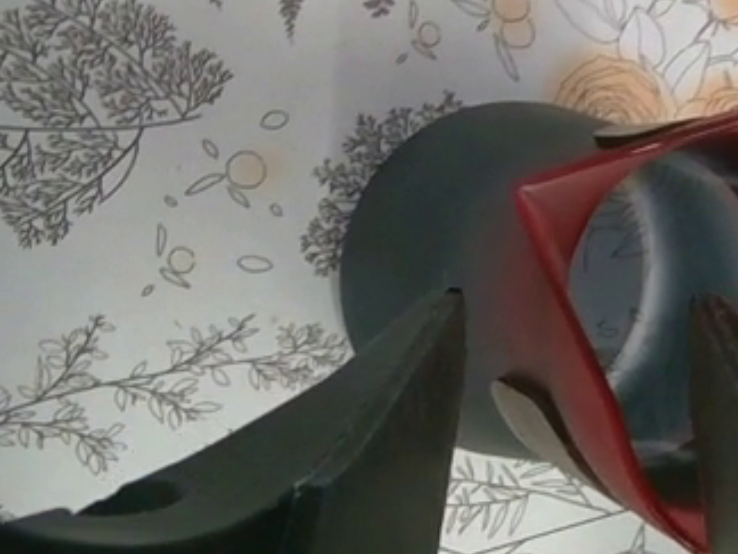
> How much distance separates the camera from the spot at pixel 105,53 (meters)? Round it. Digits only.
0.24
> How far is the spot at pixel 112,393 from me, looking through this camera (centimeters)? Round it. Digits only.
24
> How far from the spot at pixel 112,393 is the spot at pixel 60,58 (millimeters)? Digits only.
76
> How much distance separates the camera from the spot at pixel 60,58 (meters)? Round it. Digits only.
0.23
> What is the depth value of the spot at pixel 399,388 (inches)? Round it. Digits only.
4
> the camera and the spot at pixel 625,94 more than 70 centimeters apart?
no
